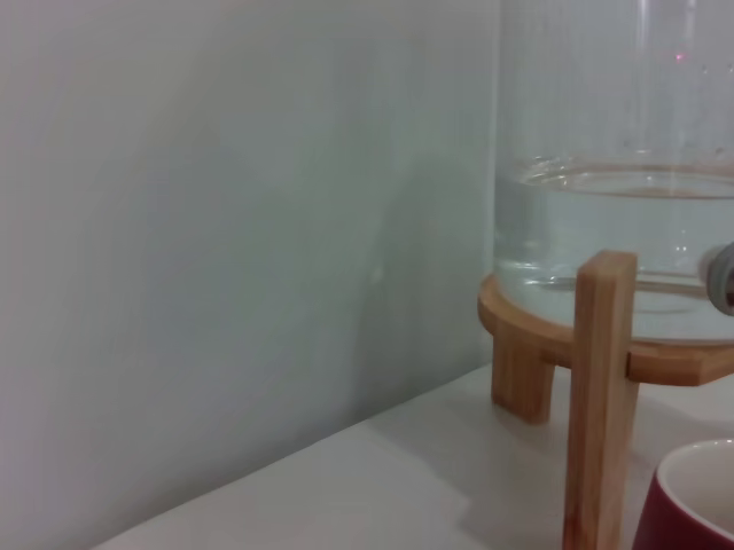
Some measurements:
Out of the wooden stand at pixel (600, 401) and pixel (362, 156), which one is the farther away?
1. pixel (362, 156)
2. the wooden stand at pixel (600, 401)
1.
Who's farther from the camera here, pixel (366, 351) or pixel (274, 258)?
1. pixel (274, 258)
2. pixel (366, 351)
2.
How far back from the lens is pixel (225, 203)?
1. 651 mm
2. 1213 mm
3. 2262 mm
4. 349 mm
4.
Estimate the distance from the camera to pixel (168, 77).
1. 315 mm
2. 1158 mm
3. 486 mm
4. 750 mm
1.
Please determine whether pixel (148, 433) is closer to the camera than pixel (725, 309).
1. No
2. Yes
1.
I want to know how far the wooden stand at pixel (600, 401) is from pixel (148, 433).
1. 217 mm
2. 99 mm
1.
Taking depth into account, what's the distance between pixel (225, 203) and pixel (362, 156)?
1. 92 mm
2. 40 mm
3. 61 mm
1.
